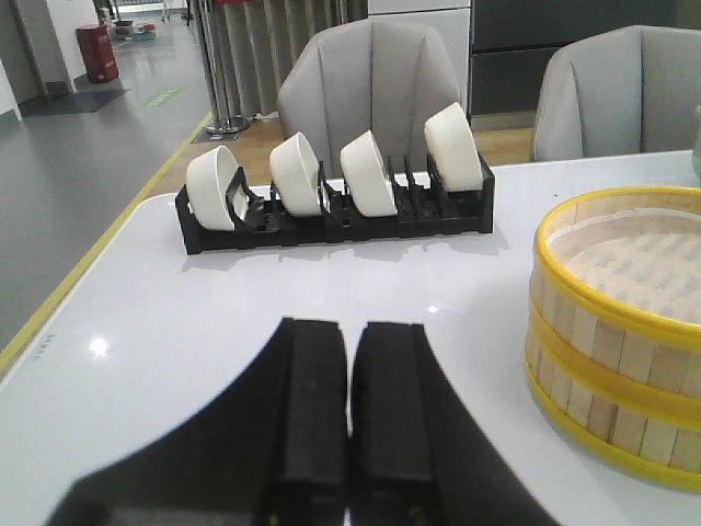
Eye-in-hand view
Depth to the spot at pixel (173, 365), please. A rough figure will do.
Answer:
515 millimeters
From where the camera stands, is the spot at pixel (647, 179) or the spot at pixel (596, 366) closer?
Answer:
the spot at pixel (596, 366)
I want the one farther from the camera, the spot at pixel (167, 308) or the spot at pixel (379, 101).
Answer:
the spot at pixel (379, 101)
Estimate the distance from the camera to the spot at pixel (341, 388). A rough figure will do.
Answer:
91 millimeters
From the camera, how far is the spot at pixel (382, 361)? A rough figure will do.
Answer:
99 millimeters
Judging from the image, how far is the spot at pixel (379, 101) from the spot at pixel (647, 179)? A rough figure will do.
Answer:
803 millimeters
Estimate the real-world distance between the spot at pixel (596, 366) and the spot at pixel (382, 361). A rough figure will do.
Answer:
317 millimeters
